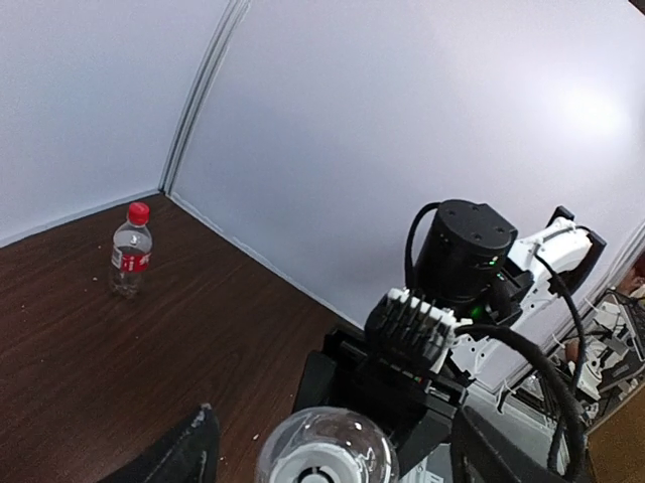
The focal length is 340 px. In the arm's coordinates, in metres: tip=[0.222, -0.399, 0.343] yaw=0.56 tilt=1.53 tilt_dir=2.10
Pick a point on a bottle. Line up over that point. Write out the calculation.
Bottle: pixel (133, 238)
Spot straight below the gripper: (308, 454)
Offset right in the image ≈ -0.215 m
Offset up in the image ≈ 0.327 m
Image right, in the arm's axes = (cos(yaw), sin(yaw)) = (cos(0.56), sin(0.56)) = (0.847, 0.531)
Image up, in the arm's axes = (-sin(yaw), cos(yaw)) = (-0.531, 0.847)
Move = offset right × image right + offset up × image up = -0.215 × (0.847, 0.531) + 0.327 × (-0.531, 0.847) = (-0.356, 0.163) m
New position = tip + move = (0.222, -0.399) + (-0.356, 0.163) = (-0.134, -0.236) m
Distance to move = √((-0.356)² + 0.163²) = 0.392 m
Already lined up (within 0.02 m)? 0.392 ≥ 0.02, so no
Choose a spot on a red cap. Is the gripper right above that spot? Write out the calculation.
Red cap: pixel (139, 211)
Spot straight below the gripper: (308, 454)
Offset right in the image ≈ -0.216 m
Offset up in the image ≈ 0.333 m
Image right, in the arm's axes = (cos(yaw), sin(yaw)) = (cos(0.56), sin(0.56)) = (0.847, 0.531)
Image up, in the arm's axes = (-sin(yaw), cos(yaw)) = (-0.531, 0.847)
Move = offset right × image right + offset up × image up = -0.216 × (0.847, 0.531) + 0.333 × (-0.531, 0.847) = (-0.360, 0.167) m
New position = tip + move = (0.222, -0.399) + (-0.360, 0.167) = (-0.138, -0.232) m
Distance to move = √((-0.360)² + 0.167²) = 0.397 m
Lined up (within 0.02 m)? 0.397 ≥ 0.02, so no
